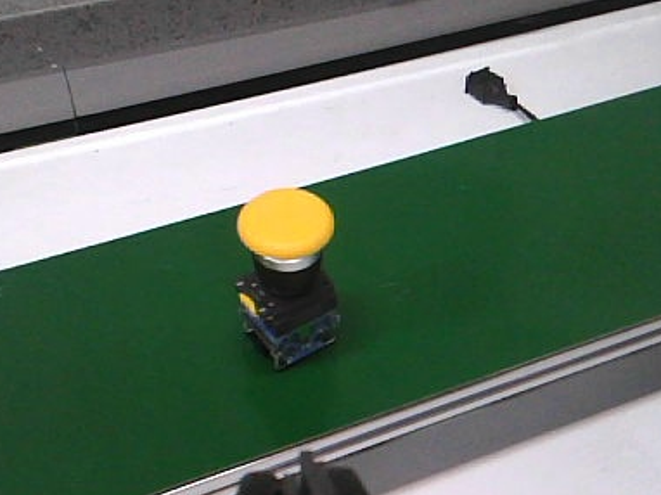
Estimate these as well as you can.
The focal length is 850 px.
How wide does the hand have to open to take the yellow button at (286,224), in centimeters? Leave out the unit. 3.6
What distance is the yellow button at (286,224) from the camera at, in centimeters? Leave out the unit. 32.0
